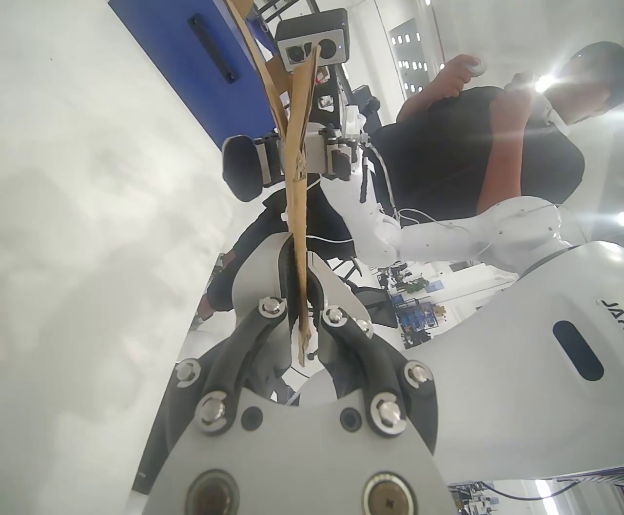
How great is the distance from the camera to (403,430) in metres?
0.055

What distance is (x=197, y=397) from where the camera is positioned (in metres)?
0.065

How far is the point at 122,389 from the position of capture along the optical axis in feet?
0.708

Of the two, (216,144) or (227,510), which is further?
(216,144)

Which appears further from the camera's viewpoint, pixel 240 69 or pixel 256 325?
pixel 240 69

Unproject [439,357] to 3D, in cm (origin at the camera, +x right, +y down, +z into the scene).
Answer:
(21.4, 15.5, 35.6)

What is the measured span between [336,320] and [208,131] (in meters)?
0.624

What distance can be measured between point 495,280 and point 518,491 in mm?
3875

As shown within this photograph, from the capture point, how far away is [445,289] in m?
5.578

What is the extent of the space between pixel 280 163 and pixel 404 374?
0.695 ft

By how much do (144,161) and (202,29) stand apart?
34.6cm

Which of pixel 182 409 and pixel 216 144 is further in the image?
pixel 216 144

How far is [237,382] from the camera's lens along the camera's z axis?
0.216ft

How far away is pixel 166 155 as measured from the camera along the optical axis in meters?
0.392

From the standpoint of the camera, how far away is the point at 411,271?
632.3 cm

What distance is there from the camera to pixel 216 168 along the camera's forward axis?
51.9 cm

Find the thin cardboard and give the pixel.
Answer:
(297, 161)

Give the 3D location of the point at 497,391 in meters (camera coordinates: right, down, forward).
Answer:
(0.250, 0.171, 0.282)
